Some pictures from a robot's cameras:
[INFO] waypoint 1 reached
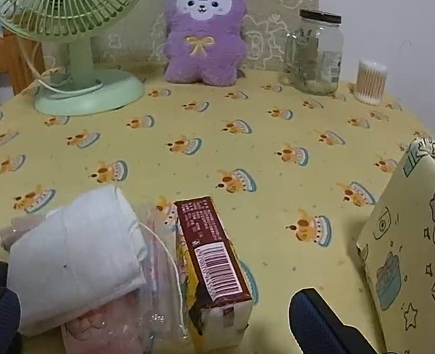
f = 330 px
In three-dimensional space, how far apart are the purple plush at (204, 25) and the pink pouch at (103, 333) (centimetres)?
46.6
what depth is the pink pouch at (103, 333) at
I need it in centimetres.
14.9
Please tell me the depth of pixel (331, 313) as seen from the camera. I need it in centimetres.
9.4
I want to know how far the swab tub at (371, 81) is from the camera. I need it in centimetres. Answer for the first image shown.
51.5
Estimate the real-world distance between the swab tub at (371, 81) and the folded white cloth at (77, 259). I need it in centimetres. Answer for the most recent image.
54.5
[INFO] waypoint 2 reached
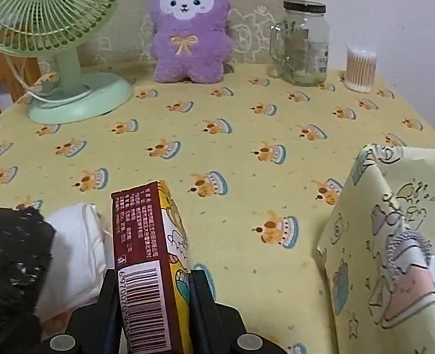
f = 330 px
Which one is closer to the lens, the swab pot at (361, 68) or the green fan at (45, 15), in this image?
green fan
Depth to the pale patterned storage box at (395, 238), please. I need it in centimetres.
12.2
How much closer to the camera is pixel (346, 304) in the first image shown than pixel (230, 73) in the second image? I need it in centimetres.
38.3
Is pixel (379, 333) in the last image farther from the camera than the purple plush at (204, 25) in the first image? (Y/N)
N.
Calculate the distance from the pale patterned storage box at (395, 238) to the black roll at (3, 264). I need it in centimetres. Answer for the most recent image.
17.0
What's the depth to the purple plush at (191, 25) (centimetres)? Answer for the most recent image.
48.5
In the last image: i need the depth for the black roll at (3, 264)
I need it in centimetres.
11.8
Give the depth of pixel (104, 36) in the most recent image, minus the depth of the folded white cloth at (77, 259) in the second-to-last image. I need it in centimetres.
43.5
